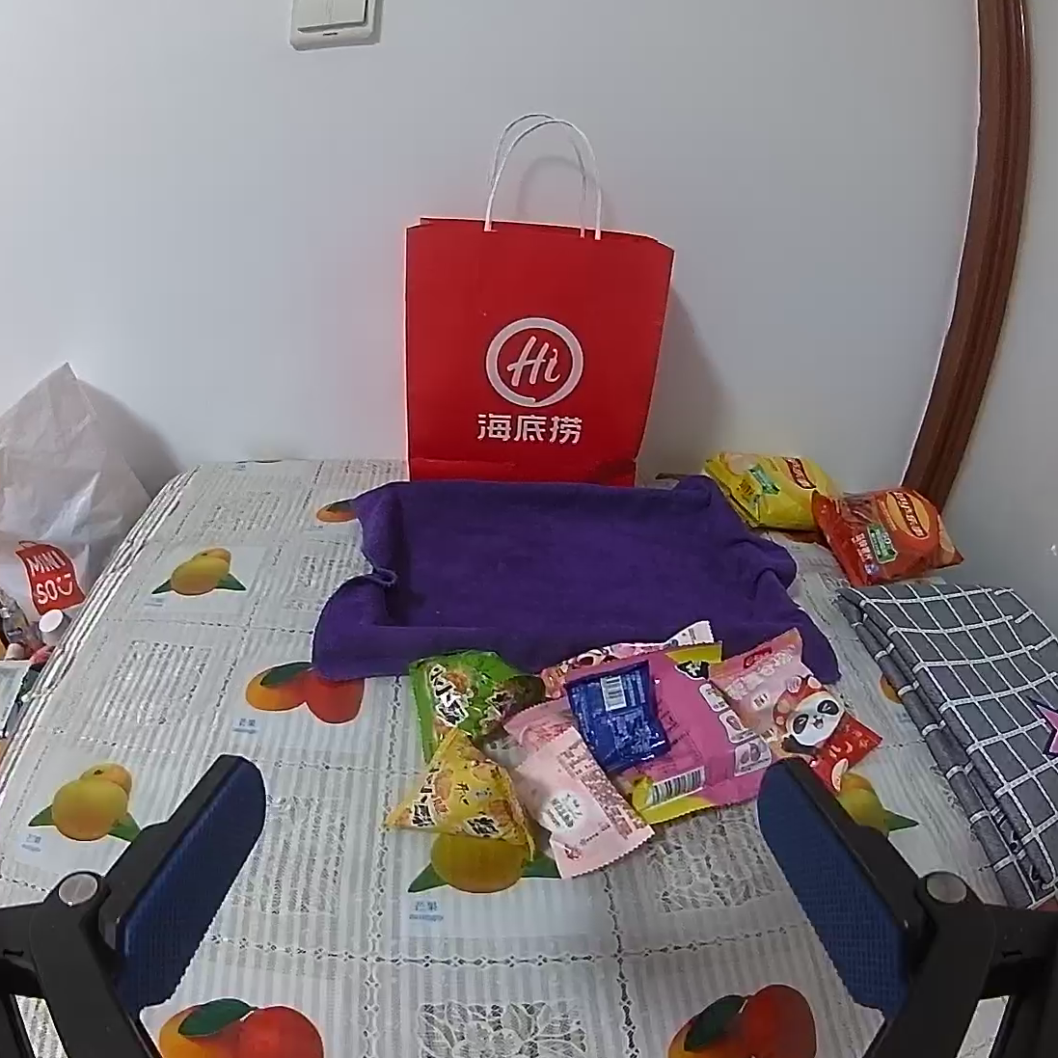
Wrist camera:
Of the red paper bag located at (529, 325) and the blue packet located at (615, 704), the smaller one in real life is the blue packet.
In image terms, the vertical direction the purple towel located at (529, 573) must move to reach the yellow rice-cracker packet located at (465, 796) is down.
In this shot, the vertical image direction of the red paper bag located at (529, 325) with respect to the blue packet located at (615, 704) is up.
